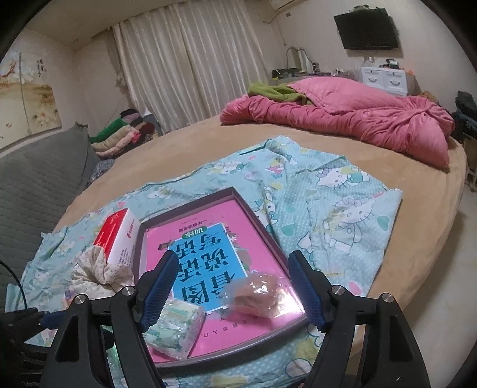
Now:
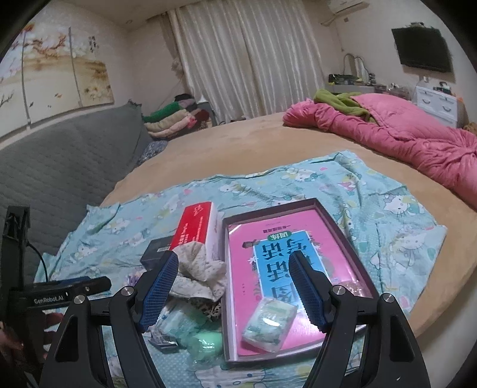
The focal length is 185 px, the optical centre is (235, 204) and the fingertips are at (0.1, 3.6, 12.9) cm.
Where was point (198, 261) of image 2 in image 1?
[97, 264]
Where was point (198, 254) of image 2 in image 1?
[98, 257]
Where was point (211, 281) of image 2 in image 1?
[114, 284]
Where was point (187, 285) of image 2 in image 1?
[91, 289]
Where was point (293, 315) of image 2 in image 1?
[197, 317]
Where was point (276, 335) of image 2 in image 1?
[175, 340]
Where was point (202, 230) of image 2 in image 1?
[112, 236]
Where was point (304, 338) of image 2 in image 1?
[217, 343]
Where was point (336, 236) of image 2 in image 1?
[254, 223]
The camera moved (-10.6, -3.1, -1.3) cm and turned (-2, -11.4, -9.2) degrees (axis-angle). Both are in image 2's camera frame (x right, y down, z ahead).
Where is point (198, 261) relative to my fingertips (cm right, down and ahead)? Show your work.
Same point in image 1: (97, 264)
Lens distortion: too large to triangulate
Depth ≈ 24.0 cm
Right of the camera ≈ -5.0 cm
Down from the camera ≈ 7.8 cm
Offset = (right, down, depth) − fingertips = (-5.0, 7.8, 24.0) − (0.1, 3.6, 12.9) = (-5.1, 4.2, 11.1) cm
Between the fingers? no
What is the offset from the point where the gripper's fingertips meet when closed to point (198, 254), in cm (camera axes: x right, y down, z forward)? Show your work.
Same point in image 1: (98, 257)
Lens distortion: too large to triangulate
Depth ≈ 24.6 cm
Right of the camera ≈ -5.1 cm
Down from the camera ≈ 6.9 cm
Offset = (right, down, depth) − fingertips = (-5.1, 6.9, 24.6) − (0.1, 3.6, 12.9) = (-5.2, 3.3, 11.7) cm
Between the fingers? no
